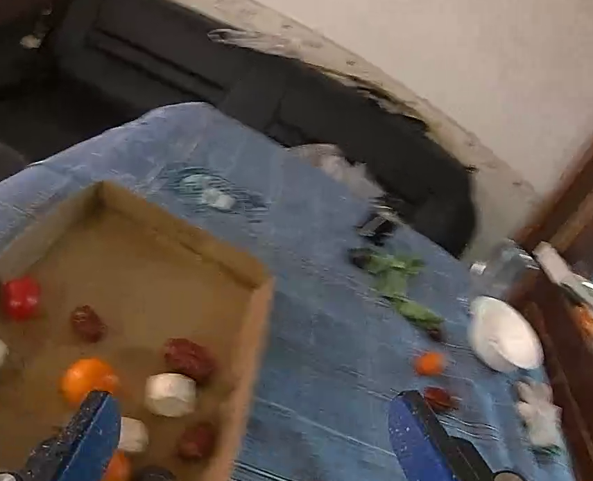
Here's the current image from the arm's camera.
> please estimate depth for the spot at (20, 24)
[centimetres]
123
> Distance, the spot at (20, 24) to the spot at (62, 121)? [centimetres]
54
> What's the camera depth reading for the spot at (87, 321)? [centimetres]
28
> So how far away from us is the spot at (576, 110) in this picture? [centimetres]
153
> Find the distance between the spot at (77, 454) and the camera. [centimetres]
7
